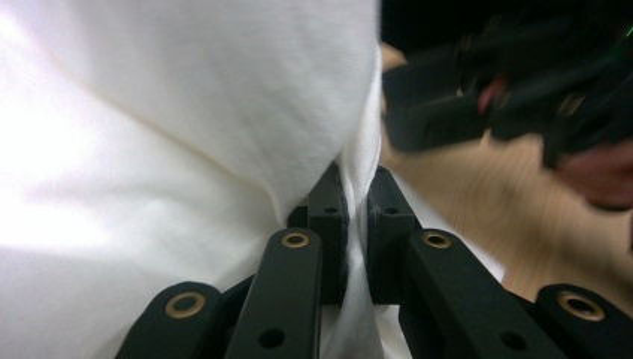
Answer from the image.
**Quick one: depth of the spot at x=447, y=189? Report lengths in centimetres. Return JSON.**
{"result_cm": 22.4}

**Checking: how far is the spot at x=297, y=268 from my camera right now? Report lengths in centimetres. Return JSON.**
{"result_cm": 6.1}

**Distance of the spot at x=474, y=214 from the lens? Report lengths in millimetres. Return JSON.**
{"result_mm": 213}

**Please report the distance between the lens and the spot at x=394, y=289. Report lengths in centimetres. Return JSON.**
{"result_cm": 7.9}

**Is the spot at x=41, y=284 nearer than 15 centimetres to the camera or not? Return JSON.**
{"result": true}

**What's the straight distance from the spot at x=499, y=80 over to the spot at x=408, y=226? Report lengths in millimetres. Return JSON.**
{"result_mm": 127}

